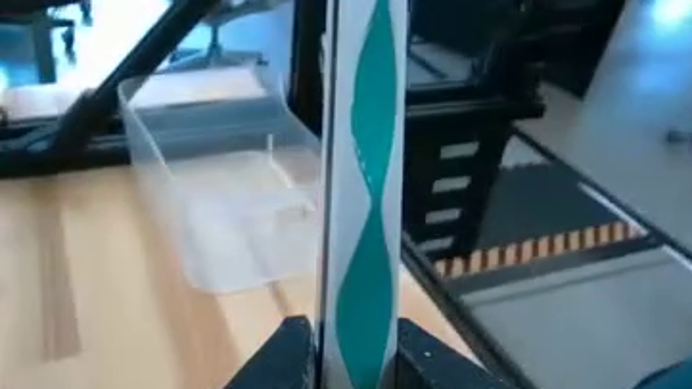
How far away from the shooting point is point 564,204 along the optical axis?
2.331m

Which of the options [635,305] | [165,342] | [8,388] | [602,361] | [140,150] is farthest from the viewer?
[635,305]

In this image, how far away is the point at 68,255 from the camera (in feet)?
1.390

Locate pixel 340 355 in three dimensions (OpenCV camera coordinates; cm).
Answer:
(-0.1, 2.3, 8.9)

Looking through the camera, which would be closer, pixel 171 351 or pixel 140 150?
pixel 171 351

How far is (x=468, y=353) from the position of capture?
1.287 feet

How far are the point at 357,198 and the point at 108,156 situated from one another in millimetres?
484

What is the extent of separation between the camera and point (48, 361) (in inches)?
13.51

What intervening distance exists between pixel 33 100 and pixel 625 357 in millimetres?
1595

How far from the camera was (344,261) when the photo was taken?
0.090m

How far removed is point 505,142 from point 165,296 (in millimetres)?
443

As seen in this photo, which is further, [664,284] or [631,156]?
[631,156]

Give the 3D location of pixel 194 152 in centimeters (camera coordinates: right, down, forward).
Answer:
(-13.8, -3.8, 55.5)

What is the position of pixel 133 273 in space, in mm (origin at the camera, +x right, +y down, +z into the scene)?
(-149, 55, 419)

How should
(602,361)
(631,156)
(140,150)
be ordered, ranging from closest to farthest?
(140,150) < (602,361) < (631,156)

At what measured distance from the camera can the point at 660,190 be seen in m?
2.479

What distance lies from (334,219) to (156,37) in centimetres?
45.5

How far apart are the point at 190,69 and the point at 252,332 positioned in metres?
0.258

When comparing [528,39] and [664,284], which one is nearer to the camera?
[528,39]

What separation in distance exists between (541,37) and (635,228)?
5.978 feet

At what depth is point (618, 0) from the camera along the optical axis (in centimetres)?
269.6

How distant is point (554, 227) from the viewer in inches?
85.95

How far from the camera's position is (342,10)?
0.301ft
